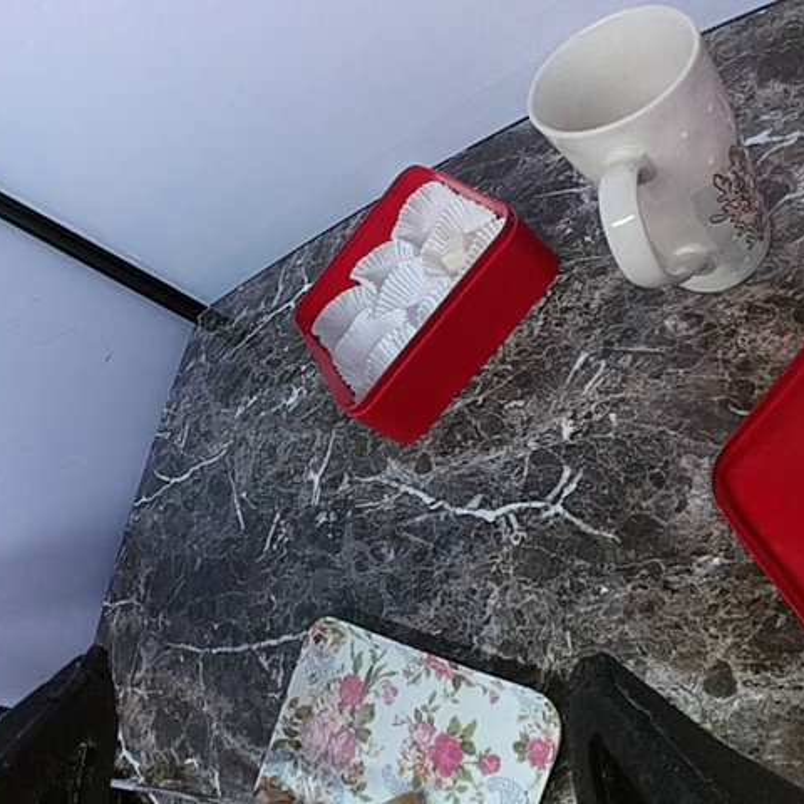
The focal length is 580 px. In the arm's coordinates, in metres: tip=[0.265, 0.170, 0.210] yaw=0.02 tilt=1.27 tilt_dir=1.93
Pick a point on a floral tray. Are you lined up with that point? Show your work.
Floral tray: at (382, 719)
Where the gripper would land if lowered straight down: (673, 711)
Error right in the picture ≈ -0.180 m
Error up in the picture ≈ 0.029 m
Picture right, in the arm's axes = (cos(yaw), sin(yaw)) = (cos(0.02), sin(0.02)) = (1.000, 0.020)
Picture up, in the arm's axes = (-sin(yaw), cos(yaw)) = (-0.020, 1.000)
Move = error right · picture right + error up · picture up = -0.180 · (1.000, 0.020) + 0.029 · (-0.020, 1.000) = (-0.181, 0.025) m
New position = tip + move = (0.265, 0.170) + (-0.181, 0.025) = (0.084, 0.195) m
Distance to move = √((-0.181)² + 0.025²) = 0.183 m
Lined up (within 0.02 m)? 0.183 ≥ 0.02, so no
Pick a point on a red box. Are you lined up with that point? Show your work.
Red box: at (513, 275)
Where the gripper would land if lowered straight down: (673, 711)
Error right in the picture ≈ -0.014 m
Error up in the picture ≈ 0.275 m
Picture right, in the arm's axes = (cos(yaw), sin(yaw)) = (cos(0.02), sin(0.02)) = (1.000, 0.020)
Picture up, in the arm's axes = (-sin(yaw), cos(yaw)) = (-0.020, 1.000)
Move = error right · picture right + error up · picture up = -0.014 · (1.000, 0.020) + 0.275 · (-0.020, 1.000) = (-0.019, 0.275) m
New position = tip + move = (0.265, 0.170) + (-0.019, 0.275) = (0.246, 0.445) m
Distance to move = √((-0.019)² + 0.275²) = 0.276 m
Lined up (within 0.02 m)? 0.276 ≥ 0.02, so no
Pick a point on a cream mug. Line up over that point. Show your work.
Cream mug: at (654, 146)
Where the gripper would land if lowered straight down: (673, 711)
Error right in the picture ≈ 0.101 m, after correcting for the viewing angle (in raw pixels, the point is left of the landing spot)
Error up in the picture ≈ 0.185 m
Picture right, in the arm's axes = (cos(yaw), sin(yaw)) = (cos(0.02), sin(0.02)) = (1.000, 0.020)
Picture up, in the arm's axes = (-sin(yaw), cos(yaw)) = (-0.020, 1.000)
Move = error right · picture right + error up · picture up = 0.101 · (1.000, 0.020) + 0.185 · (-0.020, 1.000) = (0.097, 0.187) m
New position = tip + move = (0.265, 0.170) + (0.097, 0.187) = (0.362, 0.357) m
Distance to move = √(0.097² + 0.187²) = 0.211 m
Lined up already (within 0.02 m)? 0.211 ≥ 0.02, so no
